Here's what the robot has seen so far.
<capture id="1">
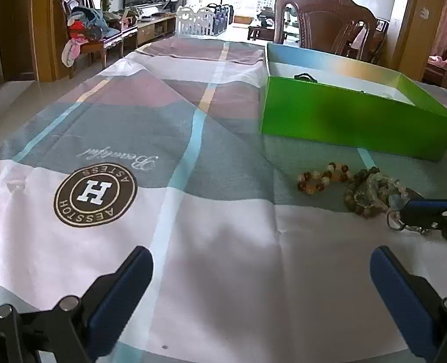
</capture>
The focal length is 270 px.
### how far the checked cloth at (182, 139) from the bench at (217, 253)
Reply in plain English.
My estimate is 15cm.

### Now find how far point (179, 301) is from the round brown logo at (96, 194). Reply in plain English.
It's about 12cm.

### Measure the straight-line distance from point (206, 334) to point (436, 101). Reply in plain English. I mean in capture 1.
Close to 43cm.

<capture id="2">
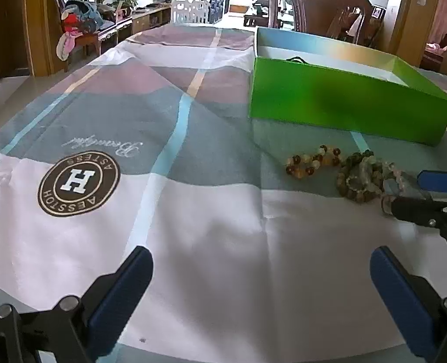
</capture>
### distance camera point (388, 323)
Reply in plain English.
About 13cm.

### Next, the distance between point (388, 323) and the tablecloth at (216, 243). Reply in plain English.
Just about 13cm.

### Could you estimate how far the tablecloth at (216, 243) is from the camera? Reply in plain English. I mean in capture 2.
Roughly 17cm.

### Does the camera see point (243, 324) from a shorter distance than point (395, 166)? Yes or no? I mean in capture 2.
yes

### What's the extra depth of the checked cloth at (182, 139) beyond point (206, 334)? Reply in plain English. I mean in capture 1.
Approximately 15cm.

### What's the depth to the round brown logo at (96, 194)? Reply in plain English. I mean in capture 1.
Around 22cm.

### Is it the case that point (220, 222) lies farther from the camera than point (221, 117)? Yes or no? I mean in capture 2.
no

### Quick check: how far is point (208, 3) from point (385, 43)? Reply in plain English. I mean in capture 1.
It's about 434cm.

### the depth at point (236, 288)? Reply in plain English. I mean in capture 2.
Estimated at 15cm.

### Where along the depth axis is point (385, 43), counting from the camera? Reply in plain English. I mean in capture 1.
Depth: 199cm.

